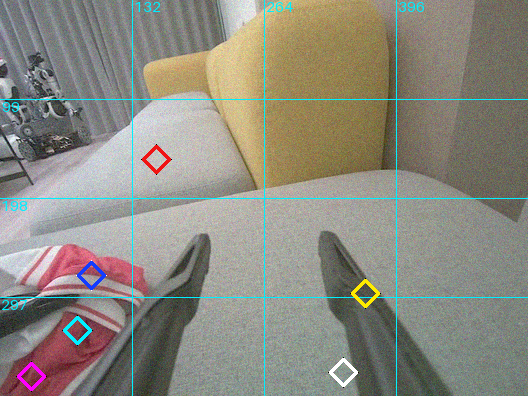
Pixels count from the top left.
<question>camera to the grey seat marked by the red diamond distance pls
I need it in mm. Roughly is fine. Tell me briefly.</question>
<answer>Roughly 779 mm.</answer>
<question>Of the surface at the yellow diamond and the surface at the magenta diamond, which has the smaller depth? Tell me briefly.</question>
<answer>Looks like the surface at the yellow diamond.</answer>
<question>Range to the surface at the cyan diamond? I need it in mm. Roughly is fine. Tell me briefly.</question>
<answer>Estimated at 207 mm.</answer>
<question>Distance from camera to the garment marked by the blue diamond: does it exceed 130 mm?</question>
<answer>Yes</answer>
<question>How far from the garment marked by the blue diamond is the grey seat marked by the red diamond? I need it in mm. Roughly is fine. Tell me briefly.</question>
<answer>Best guess: 609 mm.</answer>
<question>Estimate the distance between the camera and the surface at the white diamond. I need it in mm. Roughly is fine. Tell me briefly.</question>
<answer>Close to 191 mm.</answer>
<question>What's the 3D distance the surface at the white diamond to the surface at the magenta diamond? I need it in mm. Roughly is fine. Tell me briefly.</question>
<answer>They're about 229 mm apart.</answer>
